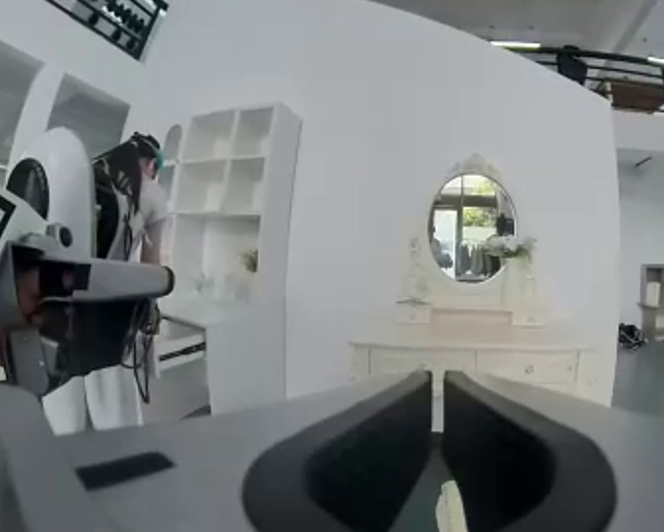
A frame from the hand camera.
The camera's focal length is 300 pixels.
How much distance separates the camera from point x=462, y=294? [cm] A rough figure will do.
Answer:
Roughly 139cm
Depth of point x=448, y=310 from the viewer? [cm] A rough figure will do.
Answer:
Roughly 136cm
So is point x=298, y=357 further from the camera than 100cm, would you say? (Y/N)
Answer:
Y
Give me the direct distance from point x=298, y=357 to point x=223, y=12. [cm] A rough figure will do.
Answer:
Roughly 296cm
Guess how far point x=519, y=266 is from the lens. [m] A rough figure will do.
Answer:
Roughly 1.20m
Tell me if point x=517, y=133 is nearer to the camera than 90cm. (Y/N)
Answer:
N
